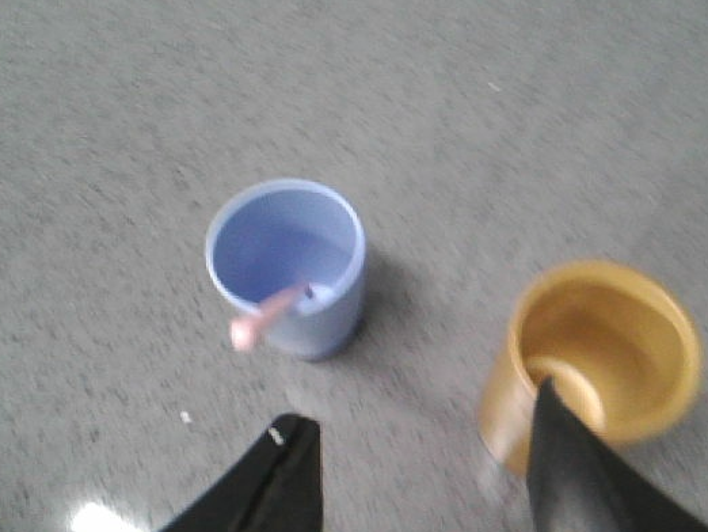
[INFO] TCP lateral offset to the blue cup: left: 7.4 cm
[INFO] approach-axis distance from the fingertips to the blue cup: 26.5 cm
